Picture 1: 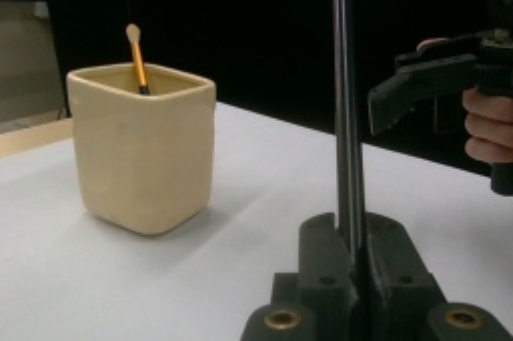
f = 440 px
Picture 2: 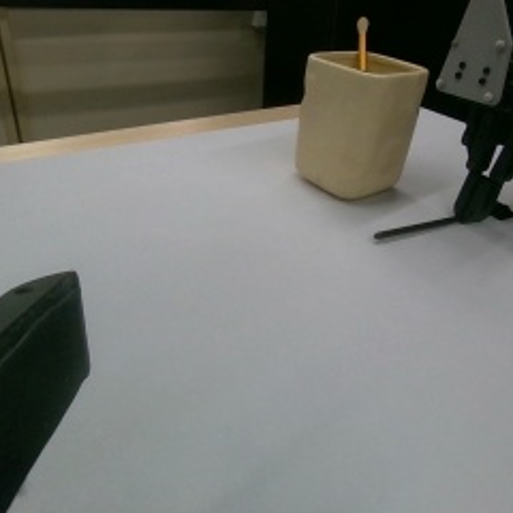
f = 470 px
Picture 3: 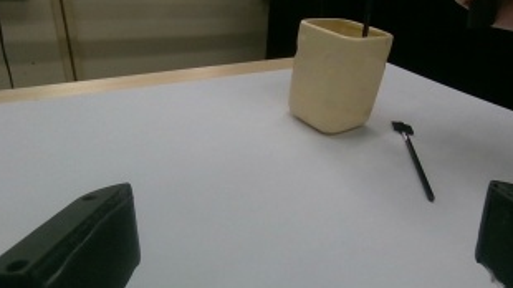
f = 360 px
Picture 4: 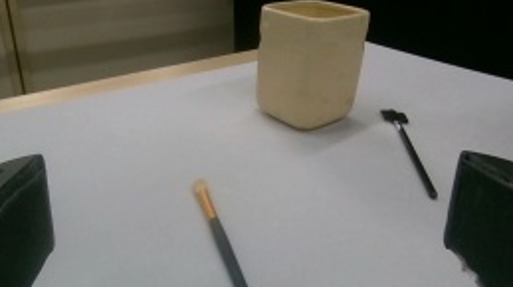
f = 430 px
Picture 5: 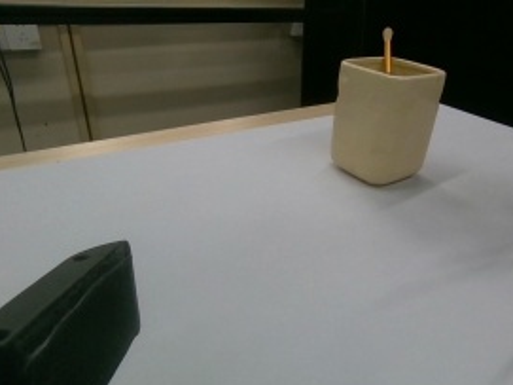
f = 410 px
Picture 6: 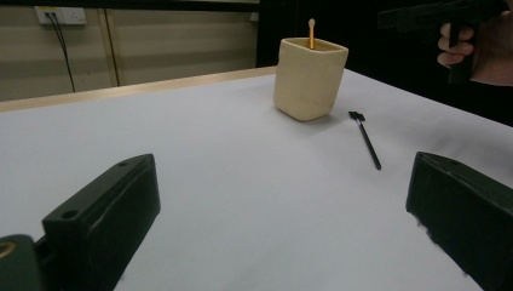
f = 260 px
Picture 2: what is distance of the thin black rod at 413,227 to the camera 37.8 cm
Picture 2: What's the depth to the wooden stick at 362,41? 42.0 cm
